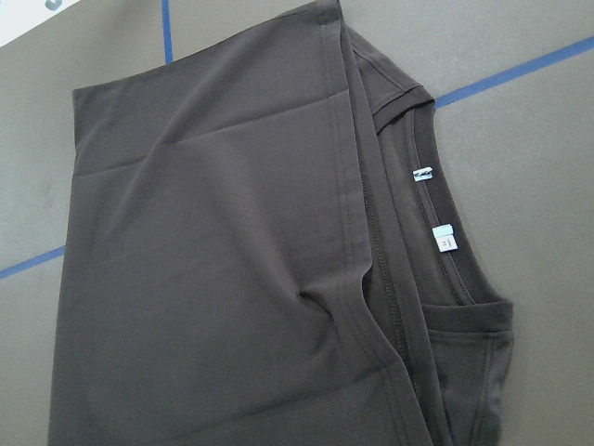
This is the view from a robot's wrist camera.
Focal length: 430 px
| point (77, 386) distance from viewpoint | 378 mm |
| point-to-point distance point (495, 404)–point (199, 257) | 252 mm |
| far object point (564, 412) vs point (353, 231) | point (353, 231) |
| Euclidean point (564, 412)–point (202, 228) | 299 mm |
| estimated depth of point (346, 115) | 375 mm |
